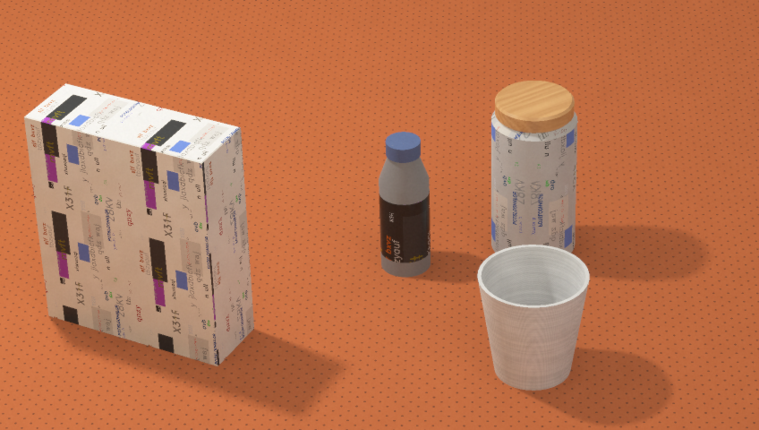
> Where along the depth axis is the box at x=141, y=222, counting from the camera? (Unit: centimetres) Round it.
Approx. 193 cm
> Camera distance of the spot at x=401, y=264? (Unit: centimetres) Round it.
Approx. 207 cm
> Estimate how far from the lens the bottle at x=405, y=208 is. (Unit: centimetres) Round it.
Approx. 204 cm
